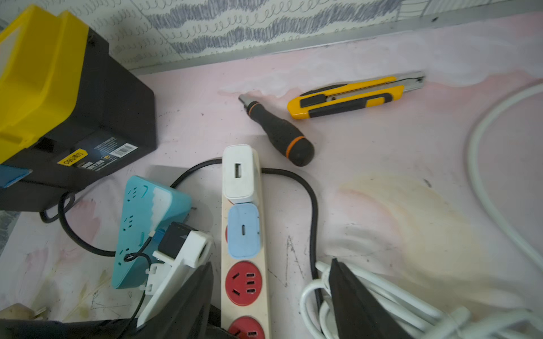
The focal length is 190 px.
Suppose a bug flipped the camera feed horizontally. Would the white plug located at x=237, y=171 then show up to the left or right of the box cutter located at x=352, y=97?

right

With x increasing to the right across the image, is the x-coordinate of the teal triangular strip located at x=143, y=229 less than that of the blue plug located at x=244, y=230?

yes

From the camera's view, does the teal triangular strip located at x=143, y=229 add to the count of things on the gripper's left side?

yes

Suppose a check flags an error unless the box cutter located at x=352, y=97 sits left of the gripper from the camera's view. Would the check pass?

no

